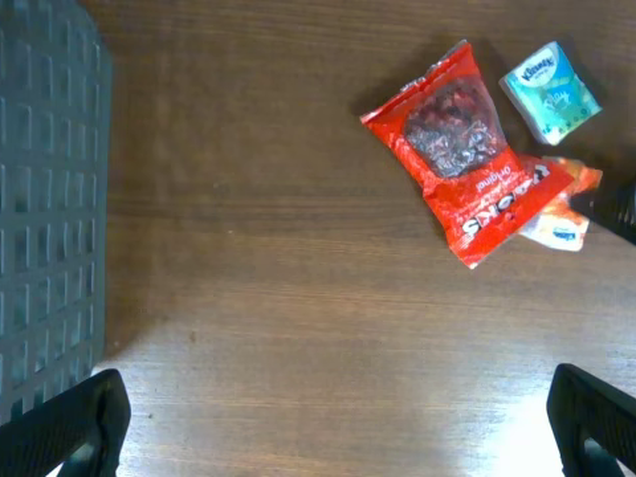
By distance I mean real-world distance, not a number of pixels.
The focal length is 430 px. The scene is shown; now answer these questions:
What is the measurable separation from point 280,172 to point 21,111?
0.198 m

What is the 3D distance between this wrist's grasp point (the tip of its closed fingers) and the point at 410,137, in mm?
308

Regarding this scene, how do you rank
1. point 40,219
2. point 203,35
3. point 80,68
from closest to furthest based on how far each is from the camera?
1. point 40,219
2. point 80,68
3. point 203,35

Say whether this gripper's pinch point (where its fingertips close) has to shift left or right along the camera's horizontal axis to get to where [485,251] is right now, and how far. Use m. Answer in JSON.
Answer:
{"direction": "right", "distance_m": 0.145}

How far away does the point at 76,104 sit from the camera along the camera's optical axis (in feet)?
1.118

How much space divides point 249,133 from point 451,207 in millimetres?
195

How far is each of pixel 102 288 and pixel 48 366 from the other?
0.335 ft

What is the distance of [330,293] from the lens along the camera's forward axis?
0.410m

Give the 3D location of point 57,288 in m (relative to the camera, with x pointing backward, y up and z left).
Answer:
(-0.333, -0.037, 0.195)

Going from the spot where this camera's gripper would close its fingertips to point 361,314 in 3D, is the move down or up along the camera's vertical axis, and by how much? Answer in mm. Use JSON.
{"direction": "down", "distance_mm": 39}

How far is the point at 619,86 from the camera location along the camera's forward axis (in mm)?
381

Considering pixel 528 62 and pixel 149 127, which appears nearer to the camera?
pixel 528 62

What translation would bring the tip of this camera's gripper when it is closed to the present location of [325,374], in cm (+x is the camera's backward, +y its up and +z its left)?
(-32.1, -9.7, -0.3)

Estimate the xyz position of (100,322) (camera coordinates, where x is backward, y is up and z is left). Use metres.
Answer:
(-0.413, -0.079, 0.204)

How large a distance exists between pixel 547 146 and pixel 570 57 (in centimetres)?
8.4

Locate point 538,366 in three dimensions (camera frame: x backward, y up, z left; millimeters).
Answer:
(-404, -124, -215)

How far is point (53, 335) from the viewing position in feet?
1.083

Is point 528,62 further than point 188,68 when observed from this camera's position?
No

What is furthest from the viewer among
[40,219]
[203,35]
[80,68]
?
[203,35]

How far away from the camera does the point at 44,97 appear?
0.969 ft

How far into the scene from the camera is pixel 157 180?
0.411m

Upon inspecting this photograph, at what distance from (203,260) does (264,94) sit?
6.49 inches

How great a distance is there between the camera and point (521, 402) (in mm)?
407

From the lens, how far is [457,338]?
0.406 metres

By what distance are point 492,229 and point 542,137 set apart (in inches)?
3.64

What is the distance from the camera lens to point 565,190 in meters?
0.362
